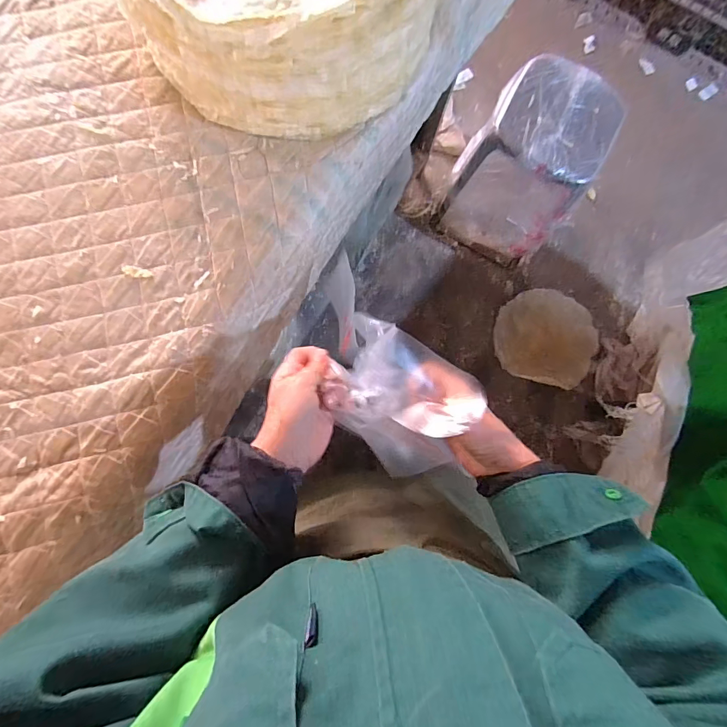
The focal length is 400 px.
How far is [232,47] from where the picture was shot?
1.380ft

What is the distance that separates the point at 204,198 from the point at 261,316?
6.54 inches

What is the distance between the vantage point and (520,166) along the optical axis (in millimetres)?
988

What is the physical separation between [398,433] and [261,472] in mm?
154

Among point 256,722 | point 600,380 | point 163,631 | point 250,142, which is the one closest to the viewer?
point 256,722

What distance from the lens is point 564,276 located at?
149.4 centimetres

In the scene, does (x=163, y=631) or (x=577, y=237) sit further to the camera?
(x=577, y=237)

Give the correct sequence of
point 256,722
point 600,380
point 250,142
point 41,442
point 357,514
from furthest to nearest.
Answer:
1. point 600,380
2. point 250,142
3. point 41,442
4. point 357,514
5. point 256,722

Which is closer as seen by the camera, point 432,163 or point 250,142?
point 250,142

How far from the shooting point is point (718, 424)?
603 millimetres

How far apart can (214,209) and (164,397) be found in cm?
24.7

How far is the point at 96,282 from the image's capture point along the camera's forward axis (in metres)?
0.49

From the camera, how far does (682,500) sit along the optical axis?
0.65 metres

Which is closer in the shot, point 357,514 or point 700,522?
point 357,514

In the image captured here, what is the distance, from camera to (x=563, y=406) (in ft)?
4.68

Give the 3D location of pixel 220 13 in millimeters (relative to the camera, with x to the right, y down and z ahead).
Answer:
(-146, -356, 405)

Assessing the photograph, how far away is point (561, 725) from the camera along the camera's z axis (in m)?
0.15

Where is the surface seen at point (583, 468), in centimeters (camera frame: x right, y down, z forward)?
(77.1, 36.8, 139.2)

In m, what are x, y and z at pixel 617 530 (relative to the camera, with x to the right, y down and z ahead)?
(0.196, 0.129, 0.306)

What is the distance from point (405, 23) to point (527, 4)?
152.3 centimetres

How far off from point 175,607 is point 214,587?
0.086 feet

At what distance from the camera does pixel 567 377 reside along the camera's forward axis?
143.1cm

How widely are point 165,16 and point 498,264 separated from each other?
4.084 feet
